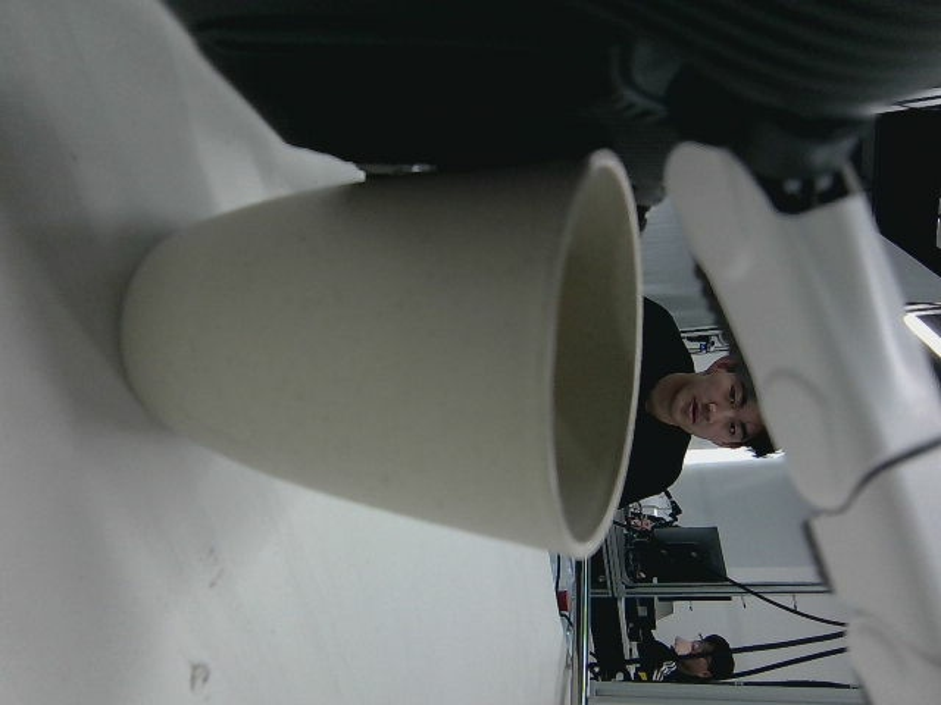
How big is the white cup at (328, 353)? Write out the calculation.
Actual size ~ 11.6 cm
Edge pixels: (124, 353), (638, 353)
Size in pixels = 638 - 124 = 514 px
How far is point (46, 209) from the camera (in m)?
0.139
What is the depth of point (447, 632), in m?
0.362
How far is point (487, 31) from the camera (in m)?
0.073
